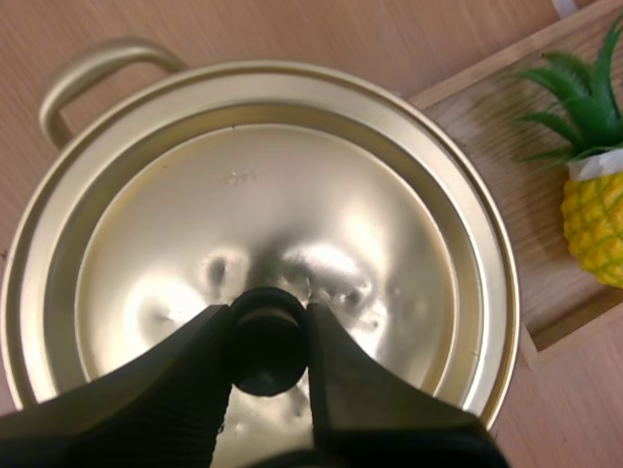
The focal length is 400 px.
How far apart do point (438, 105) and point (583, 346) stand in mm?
173

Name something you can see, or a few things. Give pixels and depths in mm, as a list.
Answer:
- lid [256,196]: 148 mm

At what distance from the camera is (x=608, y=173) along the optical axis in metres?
0.181

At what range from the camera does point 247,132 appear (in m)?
0.146

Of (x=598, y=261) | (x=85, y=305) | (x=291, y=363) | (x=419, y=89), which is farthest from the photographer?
(x=419, y=89)

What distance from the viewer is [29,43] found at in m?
0.204

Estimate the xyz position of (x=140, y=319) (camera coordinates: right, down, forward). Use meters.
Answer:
(-0.063, 0.032, 0.146)

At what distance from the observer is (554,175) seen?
0.742 feet

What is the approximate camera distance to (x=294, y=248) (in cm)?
14.9

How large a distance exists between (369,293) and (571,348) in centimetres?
17.0

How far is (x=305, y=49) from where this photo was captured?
0.218 m

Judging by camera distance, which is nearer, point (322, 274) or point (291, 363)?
point (291, 363)

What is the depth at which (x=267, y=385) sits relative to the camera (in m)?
0.115

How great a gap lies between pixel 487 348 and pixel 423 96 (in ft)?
0.412

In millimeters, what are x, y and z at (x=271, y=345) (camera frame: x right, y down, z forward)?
(-11, 32, 114)

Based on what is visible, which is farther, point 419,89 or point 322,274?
point 419,89

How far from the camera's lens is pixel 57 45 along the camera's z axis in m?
0.205

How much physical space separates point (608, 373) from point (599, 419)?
29 mm
